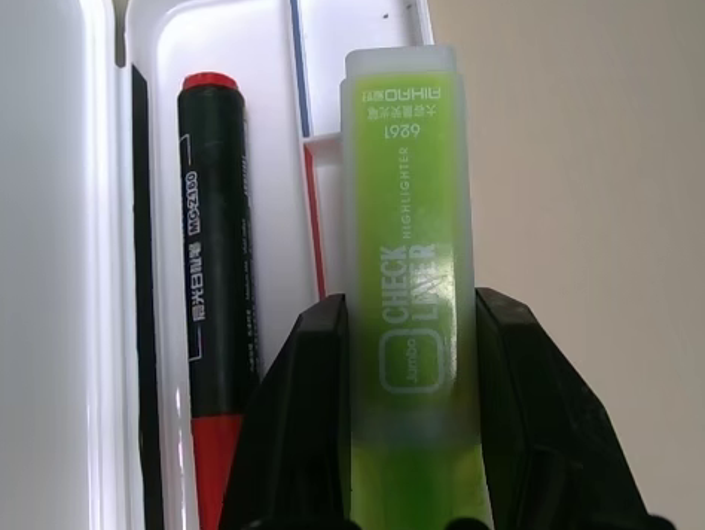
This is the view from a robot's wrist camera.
true distance point [548, 70] to the lime-green bar at pixel [405, 185]: 8.7 centimeters.
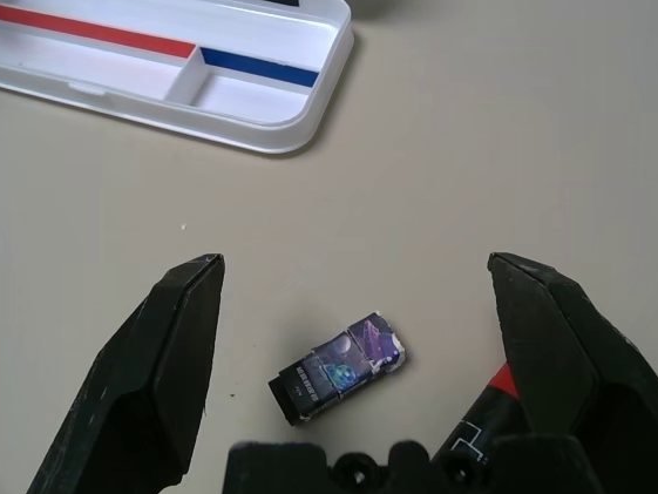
true distance point [615, 198] to the small block at pixel [340, 367]: 12.3 centimeters.
